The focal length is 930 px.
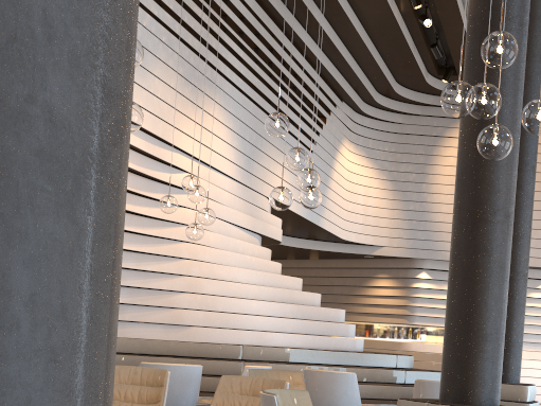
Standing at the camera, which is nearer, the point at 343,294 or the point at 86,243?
the point at 86,243

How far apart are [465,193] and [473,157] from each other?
22cm

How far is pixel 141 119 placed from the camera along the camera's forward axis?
516 centimetres

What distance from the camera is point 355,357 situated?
11160 millimetres

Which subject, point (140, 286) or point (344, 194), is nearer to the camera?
point (140, 286)

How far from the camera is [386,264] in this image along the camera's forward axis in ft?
60.6

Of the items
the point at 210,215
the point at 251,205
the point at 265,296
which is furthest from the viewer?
the point at 251,205

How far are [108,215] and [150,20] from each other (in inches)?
348

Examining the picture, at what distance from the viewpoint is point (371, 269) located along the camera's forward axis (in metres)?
18.9

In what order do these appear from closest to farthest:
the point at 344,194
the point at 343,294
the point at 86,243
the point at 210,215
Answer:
the point at 86,243 < the point at 210,215 < the point at 344,194 < the point at 343,294

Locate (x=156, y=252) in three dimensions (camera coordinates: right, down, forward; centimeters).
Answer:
(-119, 53, 996)

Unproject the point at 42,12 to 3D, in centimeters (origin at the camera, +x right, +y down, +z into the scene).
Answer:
(-12, -10, 52)

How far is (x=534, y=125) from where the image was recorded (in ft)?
14.2

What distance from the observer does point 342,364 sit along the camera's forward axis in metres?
11.1

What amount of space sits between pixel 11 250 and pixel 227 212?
10.7m

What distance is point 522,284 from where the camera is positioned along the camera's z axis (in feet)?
32.1

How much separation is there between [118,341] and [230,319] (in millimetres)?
1348

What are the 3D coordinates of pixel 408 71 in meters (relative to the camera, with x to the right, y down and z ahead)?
(2.40, -2.25, 16.69)

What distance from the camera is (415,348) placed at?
726 inches

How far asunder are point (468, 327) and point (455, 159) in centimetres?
1281

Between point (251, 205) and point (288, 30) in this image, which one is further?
point (288, 30)

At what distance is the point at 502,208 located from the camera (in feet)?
18.4

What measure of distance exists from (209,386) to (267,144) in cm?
391
